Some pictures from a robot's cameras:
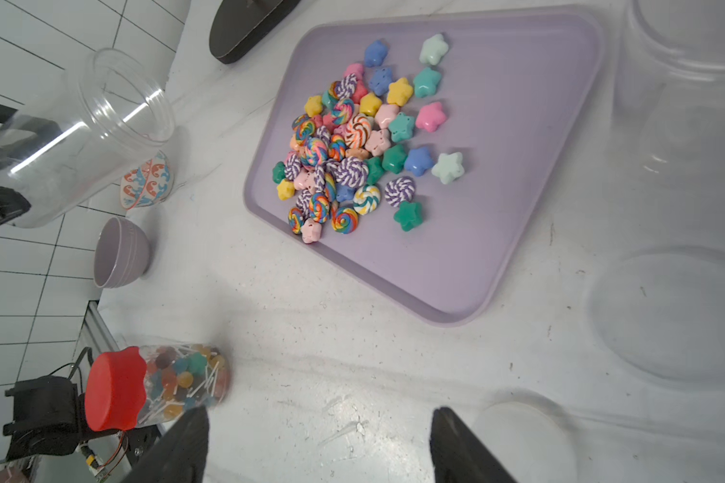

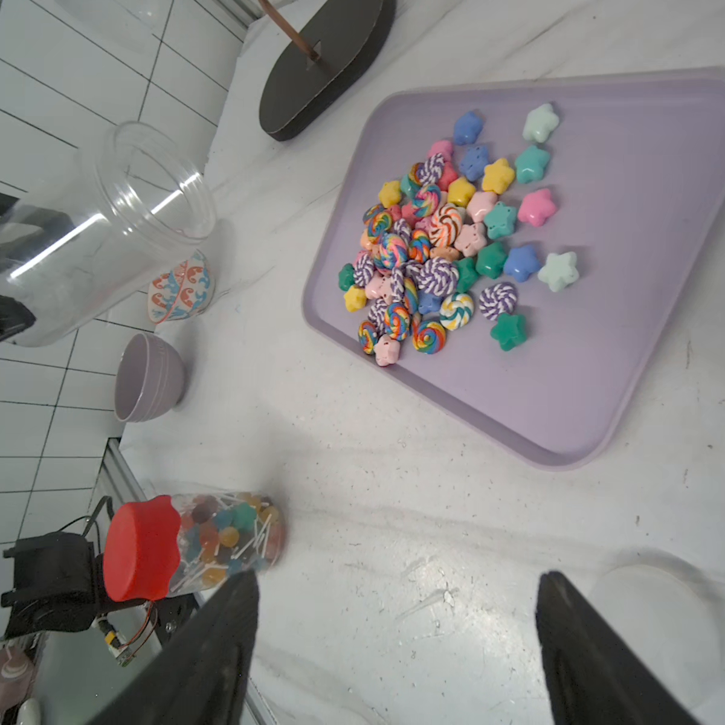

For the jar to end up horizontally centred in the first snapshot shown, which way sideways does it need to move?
Right.
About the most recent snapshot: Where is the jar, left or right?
Left.
